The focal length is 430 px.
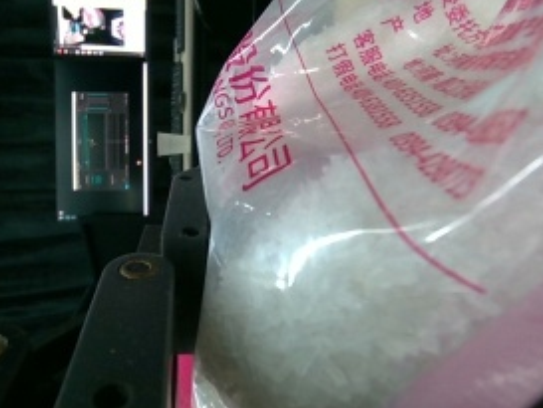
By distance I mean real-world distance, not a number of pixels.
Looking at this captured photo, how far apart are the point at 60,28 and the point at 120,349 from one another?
1877mm

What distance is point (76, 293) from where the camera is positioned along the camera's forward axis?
1.952 meters

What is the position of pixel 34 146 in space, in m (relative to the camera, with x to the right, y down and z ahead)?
(-1.077, -0.263, 1.852)

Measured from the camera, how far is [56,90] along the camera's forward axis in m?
1.565

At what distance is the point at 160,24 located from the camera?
1.667m

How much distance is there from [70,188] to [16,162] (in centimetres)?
48.0

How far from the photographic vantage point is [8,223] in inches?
73.44

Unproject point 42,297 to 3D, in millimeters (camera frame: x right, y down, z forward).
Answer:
(-1080, 443, 1925)

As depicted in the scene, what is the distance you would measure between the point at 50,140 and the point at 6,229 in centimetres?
46.5

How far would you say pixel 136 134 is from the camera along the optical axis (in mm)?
1617

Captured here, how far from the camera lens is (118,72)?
1.595 metres

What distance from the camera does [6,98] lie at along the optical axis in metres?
1.808

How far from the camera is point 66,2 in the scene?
62.92 inches

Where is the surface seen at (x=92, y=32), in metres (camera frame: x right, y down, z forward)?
(-0.704, -0.673, 1.624)

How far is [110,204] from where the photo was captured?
63.77 inches

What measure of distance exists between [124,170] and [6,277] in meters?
0.865
